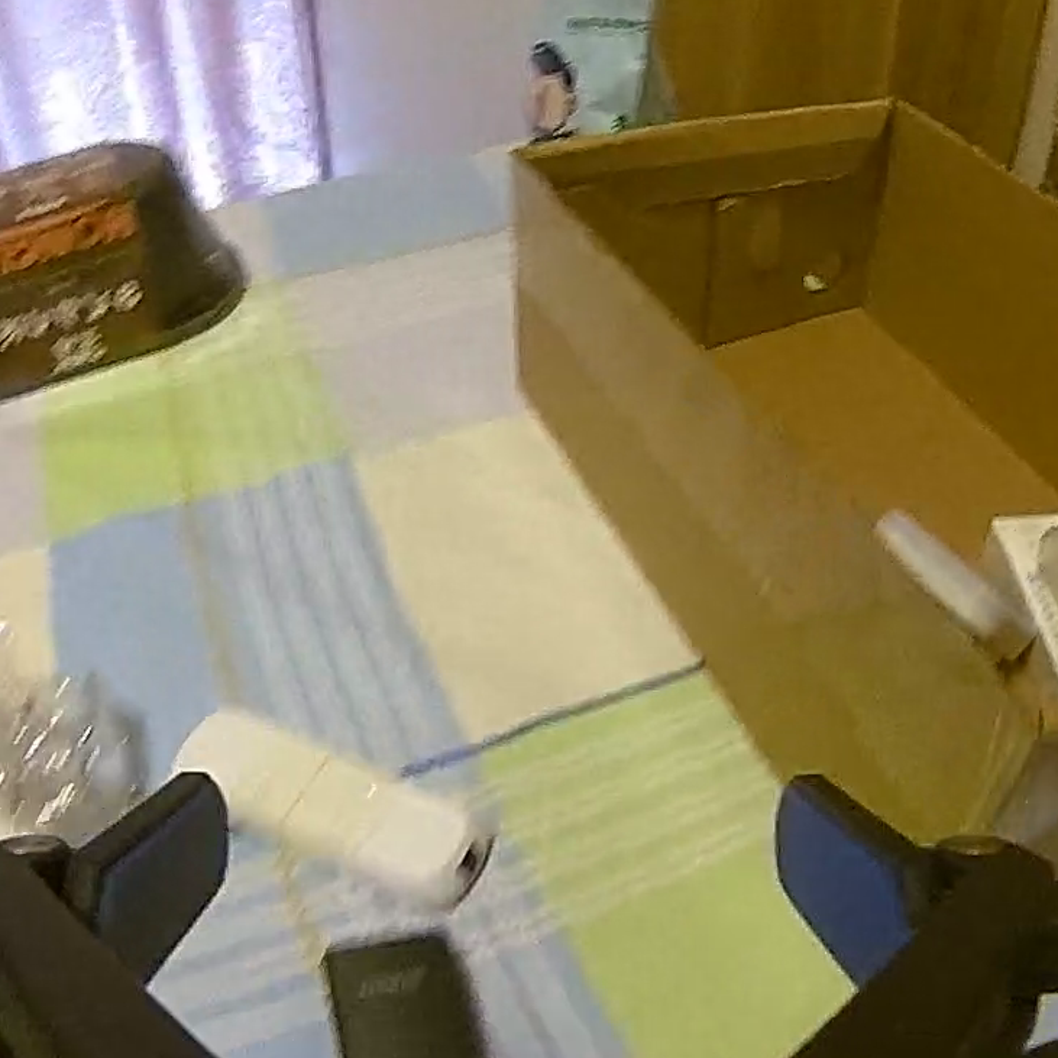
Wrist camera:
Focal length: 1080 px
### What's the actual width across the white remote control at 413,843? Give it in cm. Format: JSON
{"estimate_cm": 3.4}

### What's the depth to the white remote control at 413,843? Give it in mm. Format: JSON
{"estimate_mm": 334}

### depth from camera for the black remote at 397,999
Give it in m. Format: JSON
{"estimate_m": 0.293}

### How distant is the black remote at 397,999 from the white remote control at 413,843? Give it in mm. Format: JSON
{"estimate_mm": 55}

